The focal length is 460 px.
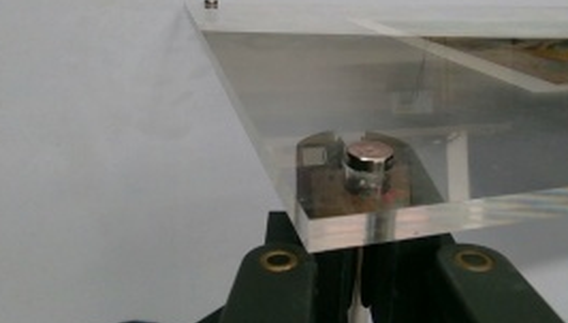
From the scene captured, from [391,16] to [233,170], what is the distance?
0.177 m

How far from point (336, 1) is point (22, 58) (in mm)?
193

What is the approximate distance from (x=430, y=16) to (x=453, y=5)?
31mm

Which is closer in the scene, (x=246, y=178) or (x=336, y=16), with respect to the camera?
(x=246, y=178)

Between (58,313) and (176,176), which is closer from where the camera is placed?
(58,313)

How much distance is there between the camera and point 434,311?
75 mm

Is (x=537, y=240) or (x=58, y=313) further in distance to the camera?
(x=537, y=240)

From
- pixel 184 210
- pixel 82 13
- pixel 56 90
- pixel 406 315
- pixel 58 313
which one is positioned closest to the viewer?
pixel 406 315

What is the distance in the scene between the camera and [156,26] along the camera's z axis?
262 mm

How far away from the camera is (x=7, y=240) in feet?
0.517

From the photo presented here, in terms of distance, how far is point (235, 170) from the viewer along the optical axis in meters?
0.193

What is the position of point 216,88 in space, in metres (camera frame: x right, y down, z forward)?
(-0.033, -0.036, 0.229)

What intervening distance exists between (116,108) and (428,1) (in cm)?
23.6

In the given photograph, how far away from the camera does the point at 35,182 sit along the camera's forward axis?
17.6 cm

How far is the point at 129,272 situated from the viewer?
15.5 centimetres

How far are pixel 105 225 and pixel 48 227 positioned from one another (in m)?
0.019

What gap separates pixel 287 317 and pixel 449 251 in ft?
0.100

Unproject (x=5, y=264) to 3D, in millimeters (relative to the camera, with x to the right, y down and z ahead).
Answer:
(-90, 33, 152)

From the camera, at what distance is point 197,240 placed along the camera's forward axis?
0.167 metres

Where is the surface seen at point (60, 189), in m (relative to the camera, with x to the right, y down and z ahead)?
(-0.083, 0.010, 0.175)

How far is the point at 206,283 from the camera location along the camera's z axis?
155 mm

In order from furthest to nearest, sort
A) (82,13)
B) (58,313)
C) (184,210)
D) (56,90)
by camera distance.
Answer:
(82,13)
(56,90)
(184,210)
(58,313)

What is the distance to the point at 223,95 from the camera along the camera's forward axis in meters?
0.226
